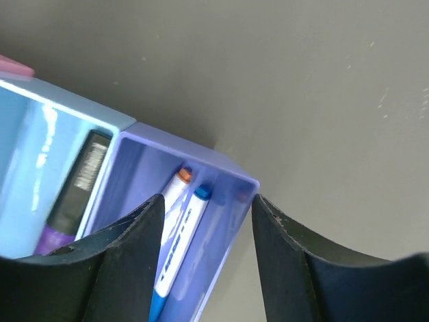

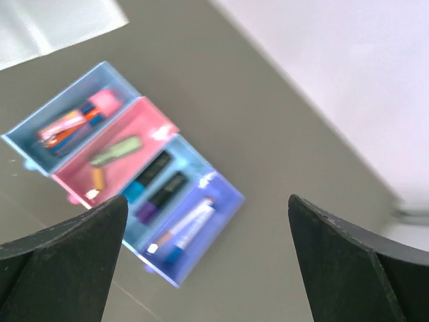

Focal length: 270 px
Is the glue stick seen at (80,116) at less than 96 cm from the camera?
yes

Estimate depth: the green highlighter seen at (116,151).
43.3 cm

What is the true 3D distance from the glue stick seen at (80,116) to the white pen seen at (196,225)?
25.3 cm

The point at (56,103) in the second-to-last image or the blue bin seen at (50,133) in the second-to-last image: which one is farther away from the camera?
the blue bin seen at (50,133) in the second-to-last image

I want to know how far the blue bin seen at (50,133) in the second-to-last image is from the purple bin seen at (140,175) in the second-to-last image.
7.2 cm

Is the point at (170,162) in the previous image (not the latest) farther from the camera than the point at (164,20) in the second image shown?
no

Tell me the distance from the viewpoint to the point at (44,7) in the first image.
18.3 cm

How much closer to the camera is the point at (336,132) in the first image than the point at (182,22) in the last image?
27.9 cm

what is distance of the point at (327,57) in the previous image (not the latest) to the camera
23.3 cm

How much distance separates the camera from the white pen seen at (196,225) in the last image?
46.6 cm

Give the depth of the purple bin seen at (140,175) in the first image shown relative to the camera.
21.6 cm

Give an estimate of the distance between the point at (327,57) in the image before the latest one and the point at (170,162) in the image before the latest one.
16.2 cm

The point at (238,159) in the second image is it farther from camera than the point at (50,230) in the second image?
yes

